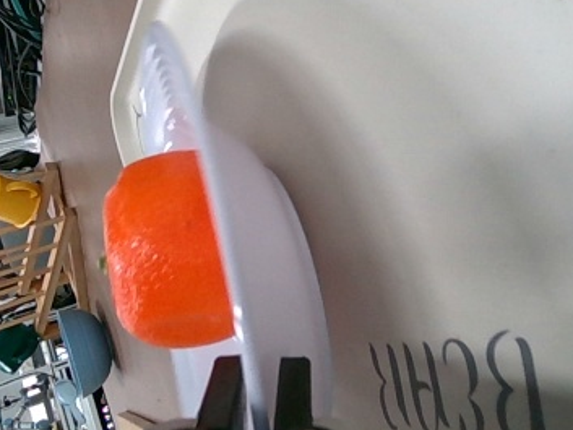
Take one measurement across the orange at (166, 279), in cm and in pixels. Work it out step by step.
Physical size ≈ 6.8 cm
Opposite edges: (143, 159), (180, 347)
Apparent size = √((180 - 143)² + (347 - 159)²) = 192 px
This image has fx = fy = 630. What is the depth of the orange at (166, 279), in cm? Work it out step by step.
Distance from the camera = focal length · physical size / apparent size = 630 · 6.8 / 192 = 22.3 cm
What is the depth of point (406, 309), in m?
0.187
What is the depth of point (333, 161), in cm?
20.5
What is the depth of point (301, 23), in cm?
20.3
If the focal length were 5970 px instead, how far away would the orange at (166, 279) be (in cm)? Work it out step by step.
Distance from the camera = focal length · physical size / apparent size = 5970 · 6.8 / 192 = 211.4 cm
